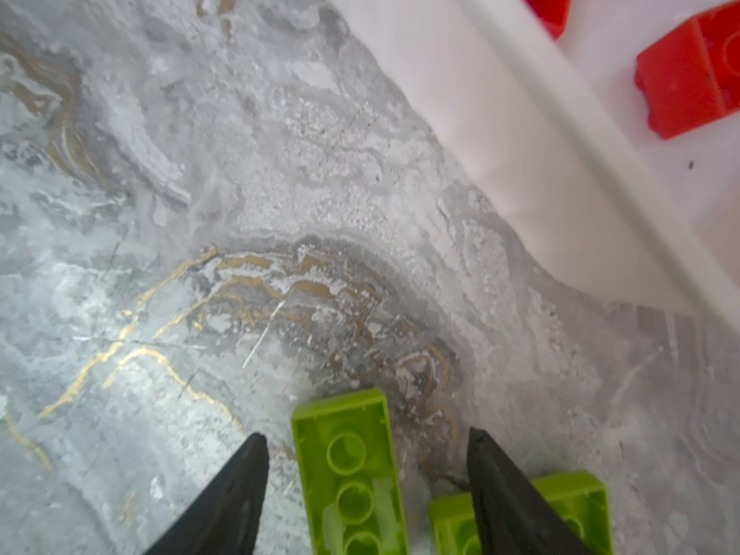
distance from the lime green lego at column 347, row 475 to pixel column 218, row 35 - 15.1 cm
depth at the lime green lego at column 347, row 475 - 10.6 cm
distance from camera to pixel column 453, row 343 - 12.0 cm
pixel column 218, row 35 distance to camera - 10.8 cm
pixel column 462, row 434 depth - 12.2 cm
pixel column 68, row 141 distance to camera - 10.5 cm
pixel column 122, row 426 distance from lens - 10.9 cm
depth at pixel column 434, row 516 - 10.9 cm
